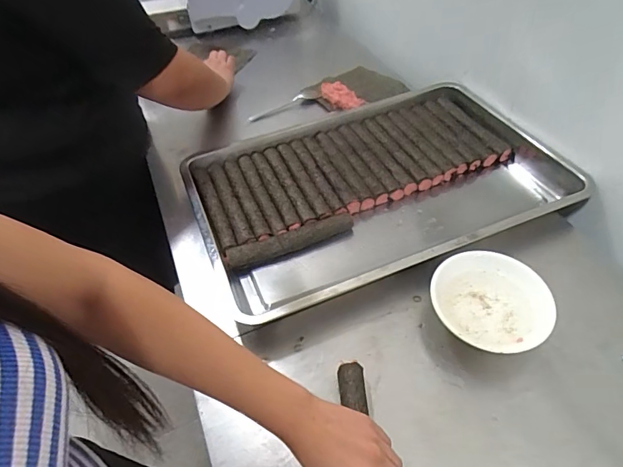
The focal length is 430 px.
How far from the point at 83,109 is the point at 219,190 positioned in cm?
24.1

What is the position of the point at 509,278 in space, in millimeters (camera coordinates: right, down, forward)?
(261, 59, 569)

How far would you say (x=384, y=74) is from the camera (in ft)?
3.35

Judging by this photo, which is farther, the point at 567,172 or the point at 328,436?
the point at 567,172

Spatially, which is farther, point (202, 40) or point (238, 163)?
point (202, 40)

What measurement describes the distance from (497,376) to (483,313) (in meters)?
0.08

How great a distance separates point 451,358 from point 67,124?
0.66m

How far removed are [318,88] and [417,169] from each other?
0.33m

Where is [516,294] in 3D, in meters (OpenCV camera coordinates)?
(0.267, 0.079, 0.561)

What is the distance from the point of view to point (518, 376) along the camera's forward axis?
51.8 cm

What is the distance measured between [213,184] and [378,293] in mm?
346

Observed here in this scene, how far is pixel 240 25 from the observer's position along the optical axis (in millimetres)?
1211

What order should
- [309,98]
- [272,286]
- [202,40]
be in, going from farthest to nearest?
[202,40]
[309,98]
[272,286]

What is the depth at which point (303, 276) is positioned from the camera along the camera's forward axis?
2.111 ft

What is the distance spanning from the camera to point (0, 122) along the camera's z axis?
653 mm

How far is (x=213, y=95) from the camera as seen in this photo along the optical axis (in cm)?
79.0

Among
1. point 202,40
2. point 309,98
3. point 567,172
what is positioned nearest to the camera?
point 567,172

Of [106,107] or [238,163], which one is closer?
[106,107]

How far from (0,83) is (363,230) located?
58.9 cm

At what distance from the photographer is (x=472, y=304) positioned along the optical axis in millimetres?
566

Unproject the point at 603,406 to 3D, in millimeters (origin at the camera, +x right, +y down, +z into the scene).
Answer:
(332, 197, 490)

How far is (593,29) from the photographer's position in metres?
0.83

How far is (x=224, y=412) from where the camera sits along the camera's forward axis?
1.634ft
